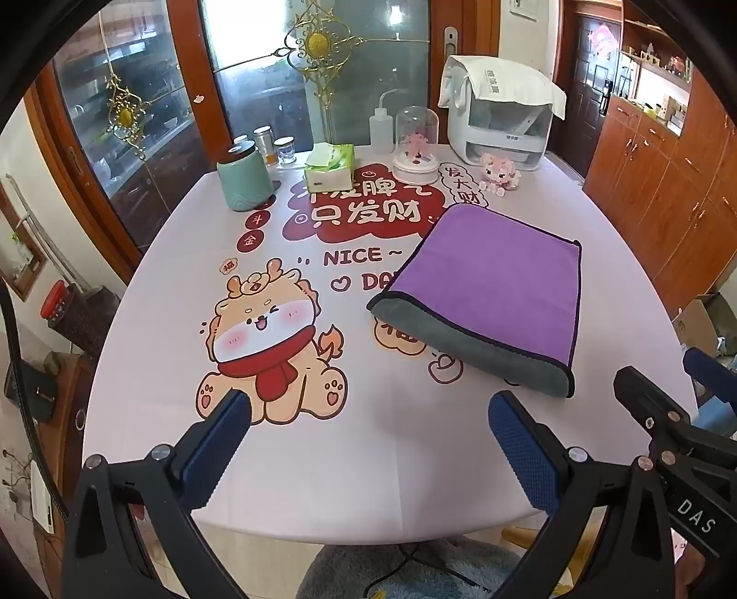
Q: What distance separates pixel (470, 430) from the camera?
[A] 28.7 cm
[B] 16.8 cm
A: A
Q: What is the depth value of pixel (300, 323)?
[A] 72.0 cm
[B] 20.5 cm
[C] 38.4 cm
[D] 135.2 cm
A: C
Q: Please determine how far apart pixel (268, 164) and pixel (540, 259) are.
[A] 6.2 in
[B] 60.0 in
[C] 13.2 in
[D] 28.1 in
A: D
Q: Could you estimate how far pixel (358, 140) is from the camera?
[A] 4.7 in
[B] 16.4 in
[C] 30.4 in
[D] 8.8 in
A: C
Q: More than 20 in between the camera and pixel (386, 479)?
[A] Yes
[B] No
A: B
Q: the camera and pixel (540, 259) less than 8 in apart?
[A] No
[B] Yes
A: A
